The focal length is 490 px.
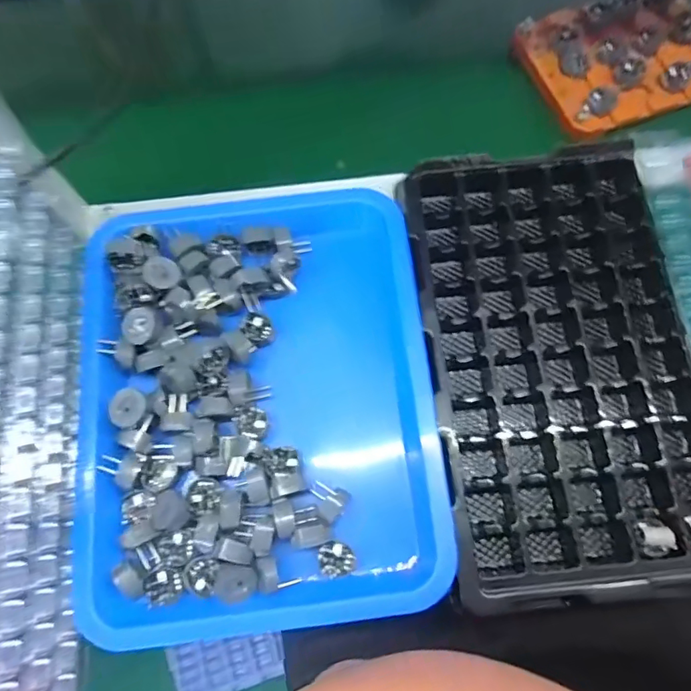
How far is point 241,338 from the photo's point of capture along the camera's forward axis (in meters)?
0.394

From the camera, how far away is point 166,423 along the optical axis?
37.8cm

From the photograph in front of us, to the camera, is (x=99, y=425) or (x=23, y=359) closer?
(x=23, y=359)

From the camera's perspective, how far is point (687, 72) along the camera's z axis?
47.6 cm

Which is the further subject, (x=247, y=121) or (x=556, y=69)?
(x=247, y=121)

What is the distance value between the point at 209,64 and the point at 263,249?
467mm

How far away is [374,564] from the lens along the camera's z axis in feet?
1.161

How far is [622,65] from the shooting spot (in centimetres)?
47.9

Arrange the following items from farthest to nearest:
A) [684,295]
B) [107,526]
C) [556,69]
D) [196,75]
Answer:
[196,75], [556,69], [684,295], [107,526]

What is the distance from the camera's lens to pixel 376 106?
2.623 feet

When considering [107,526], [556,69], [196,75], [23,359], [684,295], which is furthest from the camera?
[196,75]

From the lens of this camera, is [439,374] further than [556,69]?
No

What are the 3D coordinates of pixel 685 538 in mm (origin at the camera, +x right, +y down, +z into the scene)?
(240, 136, 329)

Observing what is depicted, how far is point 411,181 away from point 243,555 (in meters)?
0.326

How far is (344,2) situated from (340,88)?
0.109m

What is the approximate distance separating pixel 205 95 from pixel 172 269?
18.64 inches

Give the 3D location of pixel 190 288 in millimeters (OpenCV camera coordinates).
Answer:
(-126, -46, 410)

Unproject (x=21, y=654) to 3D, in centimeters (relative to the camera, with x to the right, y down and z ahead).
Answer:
(-18.9, 18.1, 28.5)

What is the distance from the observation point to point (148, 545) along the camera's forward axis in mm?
363

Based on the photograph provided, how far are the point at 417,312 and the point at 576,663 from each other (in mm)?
307

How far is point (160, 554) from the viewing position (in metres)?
0.358

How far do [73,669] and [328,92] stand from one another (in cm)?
78.8

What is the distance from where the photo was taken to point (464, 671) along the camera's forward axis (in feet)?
0.659
